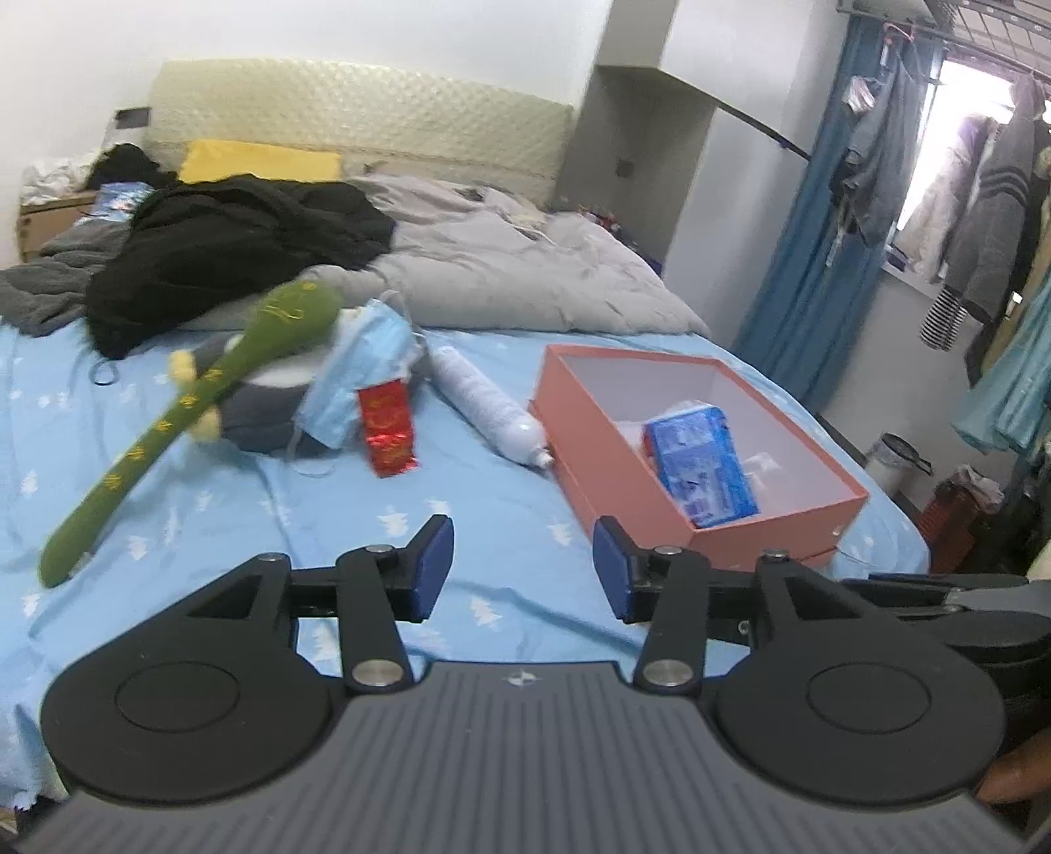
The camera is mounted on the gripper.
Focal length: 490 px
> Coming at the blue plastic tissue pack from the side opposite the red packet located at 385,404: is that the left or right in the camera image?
right
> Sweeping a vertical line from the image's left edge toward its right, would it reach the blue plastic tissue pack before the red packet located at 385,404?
no
